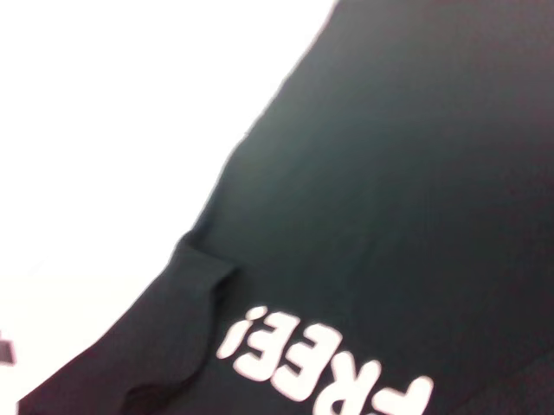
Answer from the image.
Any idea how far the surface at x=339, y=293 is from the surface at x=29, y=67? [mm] about 560 millimetres
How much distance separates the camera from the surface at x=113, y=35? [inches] about 30.5 inches
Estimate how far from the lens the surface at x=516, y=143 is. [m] about 0.399 metres
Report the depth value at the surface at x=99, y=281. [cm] about 57.9 centimetres
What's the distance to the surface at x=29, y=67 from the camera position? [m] about 0.713 metres
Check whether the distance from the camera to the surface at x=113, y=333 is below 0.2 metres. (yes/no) no
